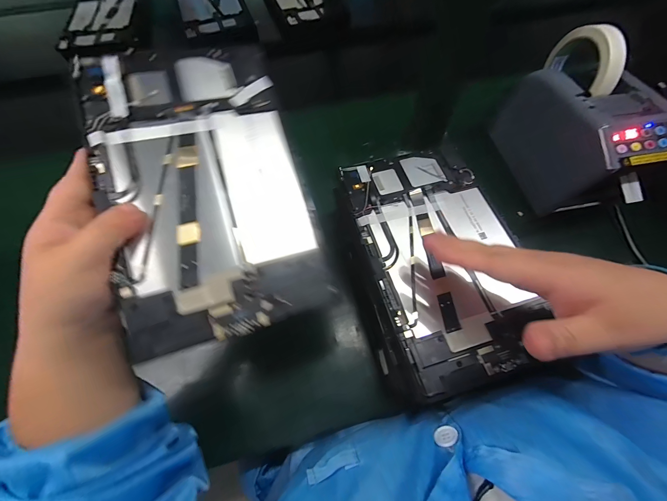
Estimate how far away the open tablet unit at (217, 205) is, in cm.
22.6
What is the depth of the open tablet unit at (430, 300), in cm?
28.2
